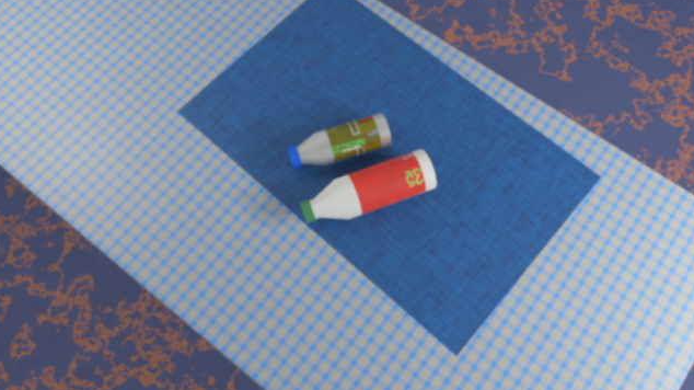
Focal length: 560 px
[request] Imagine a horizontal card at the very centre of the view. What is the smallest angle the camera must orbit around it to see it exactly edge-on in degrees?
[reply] 68°
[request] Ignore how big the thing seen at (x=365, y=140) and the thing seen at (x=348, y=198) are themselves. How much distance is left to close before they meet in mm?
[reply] 29 millimeters
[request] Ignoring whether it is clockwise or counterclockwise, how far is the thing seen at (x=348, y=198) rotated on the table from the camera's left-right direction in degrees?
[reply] 20°
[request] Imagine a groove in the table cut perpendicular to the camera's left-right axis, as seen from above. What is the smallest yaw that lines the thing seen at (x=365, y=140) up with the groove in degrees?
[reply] 75°
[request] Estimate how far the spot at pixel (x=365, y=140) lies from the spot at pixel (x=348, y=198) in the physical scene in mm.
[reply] 96 millimeters
